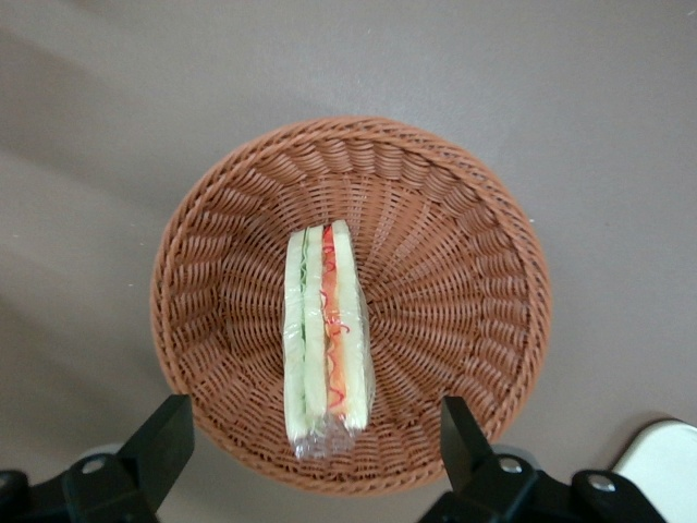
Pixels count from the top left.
viewer distance to the spot at pixel [322, 23]: 31.5 centimetres
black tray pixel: no black tray in this image
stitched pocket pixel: no stitched pocket in this image
distance from camera to the sandwich: 26.9 centimetres
